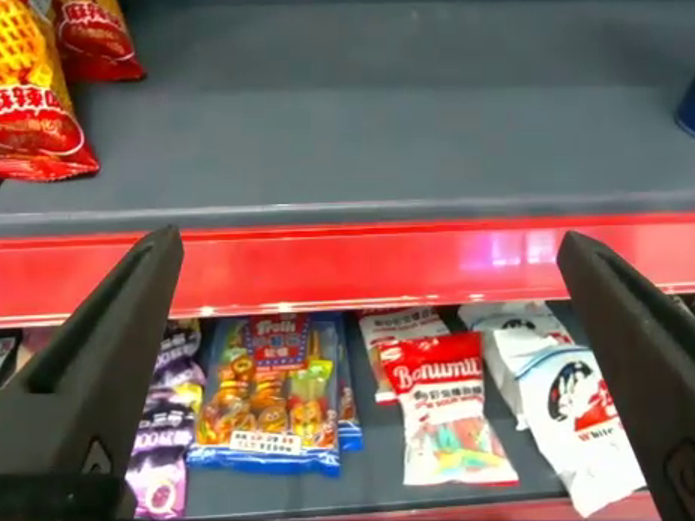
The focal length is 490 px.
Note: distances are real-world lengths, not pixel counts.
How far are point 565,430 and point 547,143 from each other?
36.3 cm

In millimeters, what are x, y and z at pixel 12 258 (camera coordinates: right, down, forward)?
(-135, -1, 193)

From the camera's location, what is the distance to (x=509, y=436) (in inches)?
20.57

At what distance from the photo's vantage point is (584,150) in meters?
0.246

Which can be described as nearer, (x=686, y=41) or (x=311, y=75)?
(x=311, y=75)

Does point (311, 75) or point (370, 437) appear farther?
point (370, 437)

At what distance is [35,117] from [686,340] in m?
0.243

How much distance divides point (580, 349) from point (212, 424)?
1.310 feet

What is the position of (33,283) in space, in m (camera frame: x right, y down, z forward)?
(-0.128, 0.009, 0.197)

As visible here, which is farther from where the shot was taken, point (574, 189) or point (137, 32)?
point (137, 32)

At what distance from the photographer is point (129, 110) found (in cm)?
26.8

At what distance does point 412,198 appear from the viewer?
0.210 m

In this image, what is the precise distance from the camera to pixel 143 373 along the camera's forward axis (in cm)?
10.0

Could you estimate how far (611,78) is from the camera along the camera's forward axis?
31.2cm

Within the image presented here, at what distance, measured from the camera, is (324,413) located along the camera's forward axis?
0.505 metres

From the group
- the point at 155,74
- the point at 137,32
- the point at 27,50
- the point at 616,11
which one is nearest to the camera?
the point at 27,50

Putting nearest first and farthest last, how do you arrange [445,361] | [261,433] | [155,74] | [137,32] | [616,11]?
1. [155,74]
2. [137,32]
3. [616,11]
4. [261,433]
5. [445,361]

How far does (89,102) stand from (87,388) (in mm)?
247

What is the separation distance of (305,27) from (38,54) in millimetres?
200

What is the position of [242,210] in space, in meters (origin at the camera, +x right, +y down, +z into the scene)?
(-0.043, -0.020, 0.201)

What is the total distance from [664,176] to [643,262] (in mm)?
47

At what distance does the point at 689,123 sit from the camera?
0.265 meters

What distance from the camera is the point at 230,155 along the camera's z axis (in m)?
0.234
